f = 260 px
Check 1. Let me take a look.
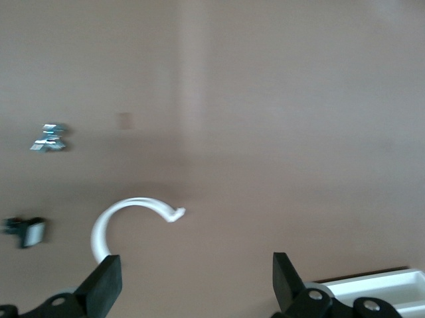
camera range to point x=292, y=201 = 50.0 cm
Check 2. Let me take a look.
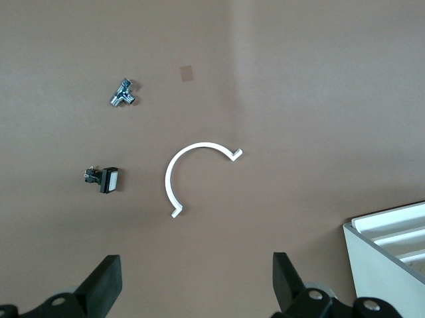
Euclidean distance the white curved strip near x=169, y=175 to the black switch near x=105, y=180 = 12.5 cm
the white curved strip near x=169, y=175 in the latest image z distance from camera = 53.4 cm
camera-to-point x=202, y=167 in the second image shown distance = 54.4 cm
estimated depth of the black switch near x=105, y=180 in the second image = 50.8 cm
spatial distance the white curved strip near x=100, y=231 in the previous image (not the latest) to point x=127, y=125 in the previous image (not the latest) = 20.6 cm
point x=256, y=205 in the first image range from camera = 49.8 cm
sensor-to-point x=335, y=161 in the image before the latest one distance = 49.1 cm
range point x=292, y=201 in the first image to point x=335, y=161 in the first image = 11.3 cm
